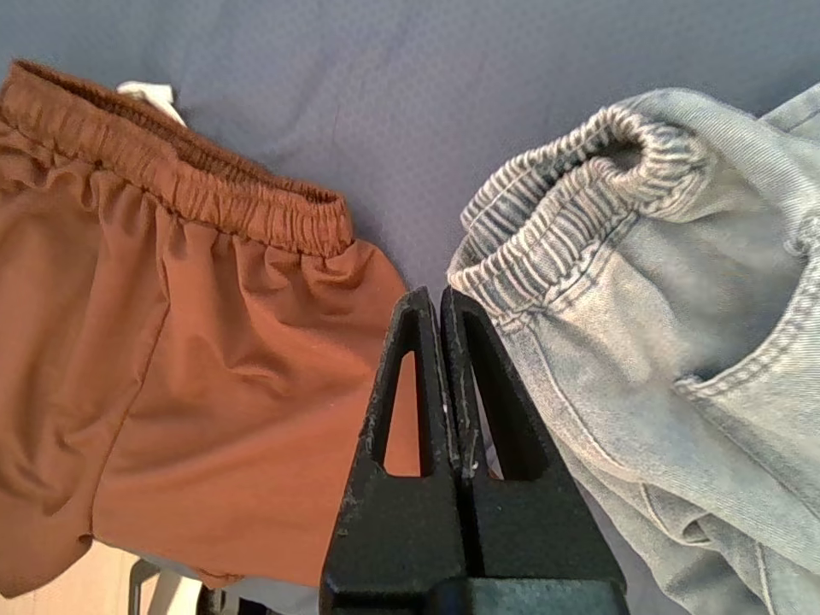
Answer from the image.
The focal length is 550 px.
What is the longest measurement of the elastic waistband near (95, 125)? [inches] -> Estimated 10.5 inches.
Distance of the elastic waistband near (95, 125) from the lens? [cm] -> The elastic waistband near (95, 125) sits about 38.5 centimeters away.
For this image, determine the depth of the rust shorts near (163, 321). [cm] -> 38.8 centimeters or so.
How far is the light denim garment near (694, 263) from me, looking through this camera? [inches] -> About 11.9 inches.
